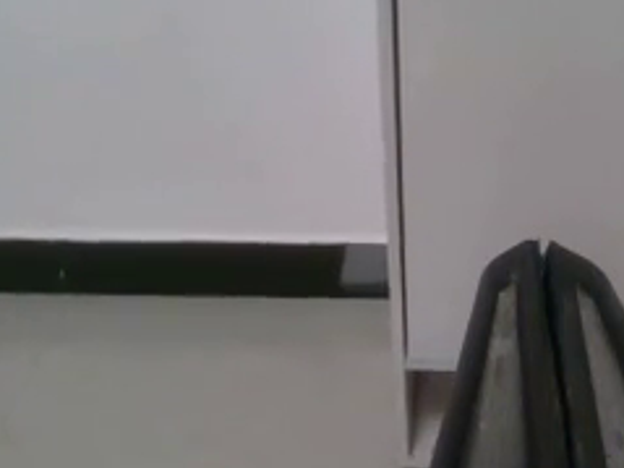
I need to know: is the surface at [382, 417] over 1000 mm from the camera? no
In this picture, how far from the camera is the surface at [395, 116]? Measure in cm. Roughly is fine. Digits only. 54
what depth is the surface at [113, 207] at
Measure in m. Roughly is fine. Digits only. 0.94
